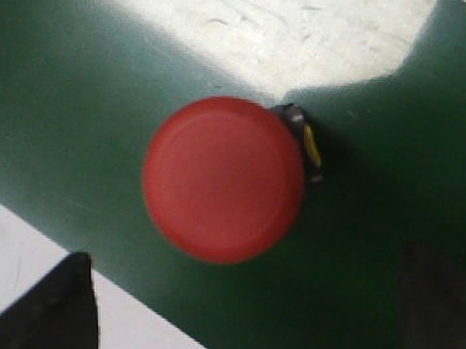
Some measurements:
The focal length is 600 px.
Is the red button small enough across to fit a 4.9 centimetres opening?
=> yes
